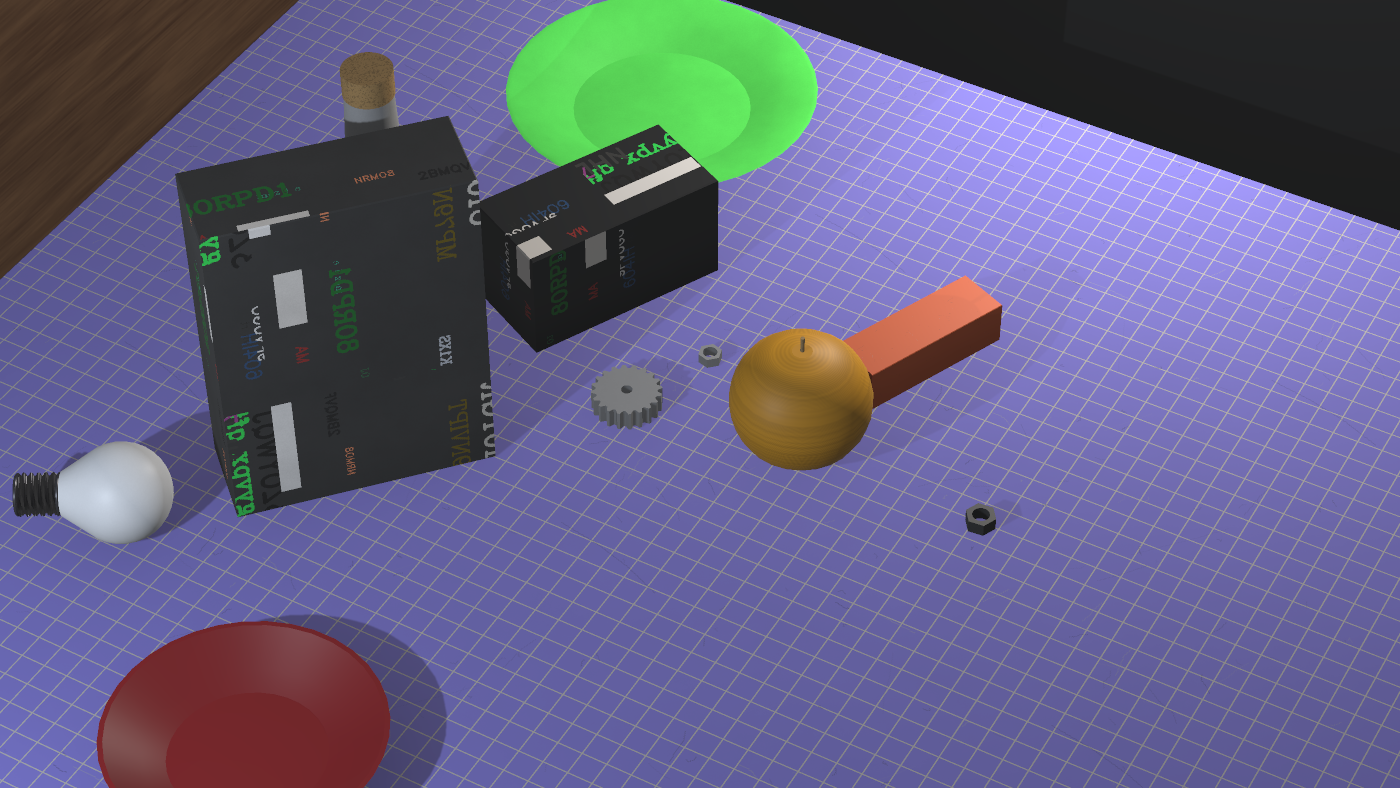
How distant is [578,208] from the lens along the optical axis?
2.012 meters

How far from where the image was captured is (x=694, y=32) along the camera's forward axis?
224.0 cm

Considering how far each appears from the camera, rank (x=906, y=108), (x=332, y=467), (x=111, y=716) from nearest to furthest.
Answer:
(x=111, y=716)
(x=332, y=467)
(x=906, y=108)

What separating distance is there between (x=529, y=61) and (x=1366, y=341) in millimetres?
578

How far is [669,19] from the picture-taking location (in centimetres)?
224.5

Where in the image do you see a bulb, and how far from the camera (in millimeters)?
[103,493], 1874 millimeters

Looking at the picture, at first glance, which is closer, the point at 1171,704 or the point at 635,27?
the point at 1171,704

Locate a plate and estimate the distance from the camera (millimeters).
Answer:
(664, 78), 2215 millimeters

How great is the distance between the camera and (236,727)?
1.810m

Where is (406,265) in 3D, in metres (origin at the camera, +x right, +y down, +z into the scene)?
(-0.162, -0.071, 1.841)

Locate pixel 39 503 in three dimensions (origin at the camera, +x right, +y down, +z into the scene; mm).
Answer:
(-375, 62, 1894)

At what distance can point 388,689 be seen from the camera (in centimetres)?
183.5

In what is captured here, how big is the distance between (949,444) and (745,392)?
0.447ft

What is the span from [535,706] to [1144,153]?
0.604 m

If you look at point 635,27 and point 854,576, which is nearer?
point 854,576

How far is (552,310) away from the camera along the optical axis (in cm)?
201.3

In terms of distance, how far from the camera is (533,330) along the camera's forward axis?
2018 millimetres

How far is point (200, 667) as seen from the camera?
71.95 inches

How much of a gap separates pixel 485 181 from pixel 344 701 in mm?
454
